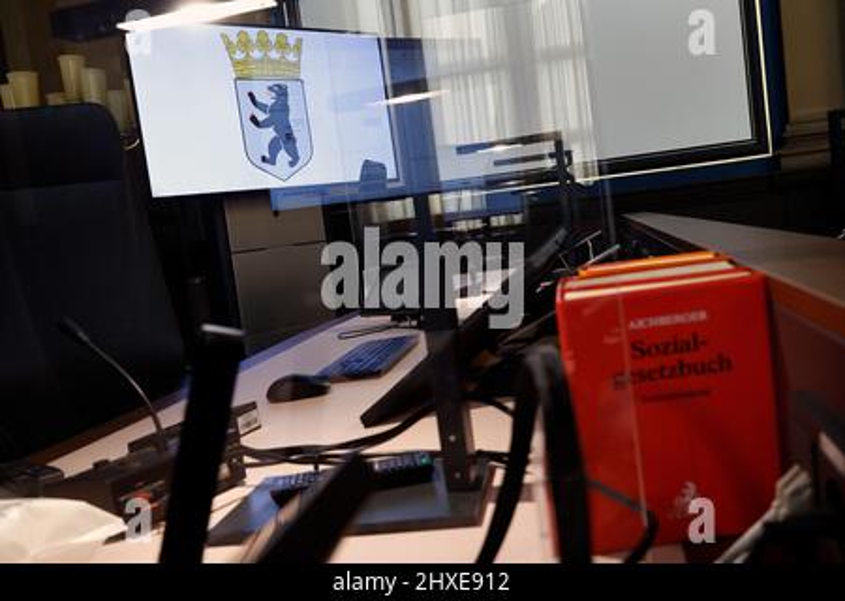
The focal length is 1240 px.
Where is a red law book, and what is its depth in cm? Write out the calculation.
Position in the image: (675, 400)
Opposite edges: (660, 280), (686, 539)
Apparent size = √((686 - 660)² + (539 - 280)²) = 260 px
Actual size ≈ 20.1 cm
Distance = focal length · actual size / apparent size = 1240 · 20.1 / 260 = 95.9 cm
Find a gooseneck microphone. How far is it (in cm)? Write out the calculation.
Position in the image: (107, 359)
Opposite edges: (66, 318), (166, 449)
Apparent size = √((166 - 66)² + (449 - 318)²) = 165 px
Actual size ≈ 21.1 cm
Distance = focal length · actual size / apparent size = 1240 · 21.1 / 165 = 158.6 cm
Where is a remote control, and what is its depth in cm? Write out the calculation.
Position in the image: (382, 470)
Opposite edges: (271, 491), (432, 464)
Apparent size = √((432 - 271)² + (491 - 464)²) = 163 px
Actual size ≈ 15.5 cm
Distance = focal length · actual size / apparent size = 1240 · 15.5 / 163 = 117.9 cm
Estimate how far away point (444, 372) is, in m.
1.150
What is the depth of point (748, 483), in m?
0.972
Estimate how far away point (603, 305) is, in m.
0.959
